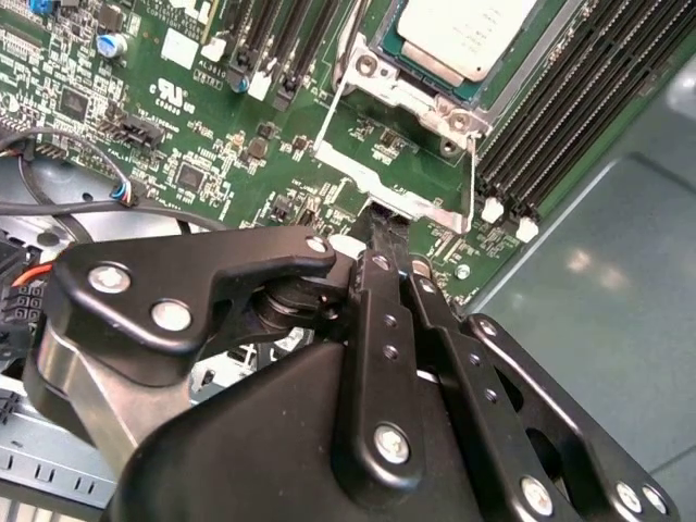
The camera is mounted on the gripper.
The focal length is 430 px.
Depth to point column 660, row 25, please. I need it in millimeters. ~167 mm.
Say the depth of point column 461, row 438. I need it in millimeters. ~79 mm.
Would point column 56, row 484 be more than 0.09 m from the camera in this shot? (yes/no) Yes.
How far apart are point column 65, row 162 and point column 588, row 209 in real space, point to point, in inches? ~10.2 in.
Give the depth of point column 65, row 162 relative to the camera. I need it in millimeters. ~222 mm.
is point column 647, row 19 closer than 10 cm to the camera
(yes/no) No.
